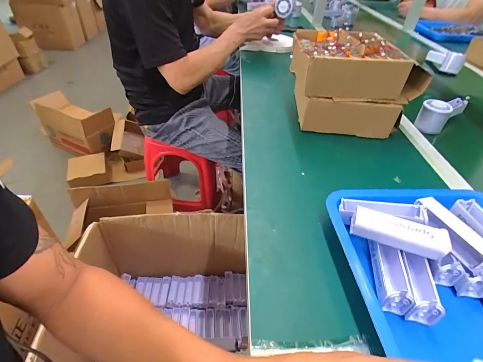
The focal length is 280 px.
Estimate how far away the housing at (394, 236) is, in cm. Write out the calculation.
Edges: (351, 220), (451, 247)
Real size: about 12.4 cm
Apparent size = sqrt((451 - 351)^2 + (247 - 220)^2) = 104 px
Depth = focal length * real size / apparent size = 280 * 12.4 / 104 = 33.4 cm
